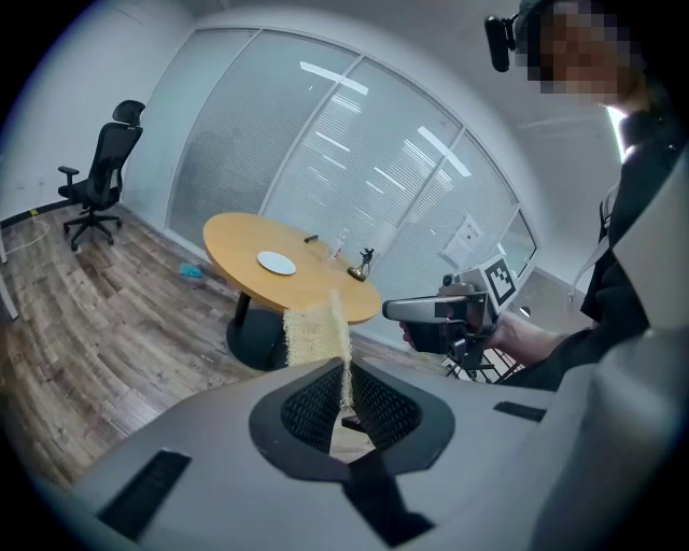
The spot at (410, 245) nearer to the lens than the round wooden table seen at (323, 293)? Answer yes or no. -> no
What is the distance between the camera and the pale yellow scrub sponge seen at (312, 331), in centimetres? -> 12.6 cm
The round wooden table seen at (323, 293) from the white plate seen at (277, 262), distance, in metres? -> 0.228 m
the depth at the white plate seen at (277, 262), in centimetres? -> 63.2 cm
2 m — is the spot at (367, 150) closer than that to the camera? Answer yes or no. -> yes
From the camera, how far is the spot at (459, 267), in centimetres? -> 159.1 cm
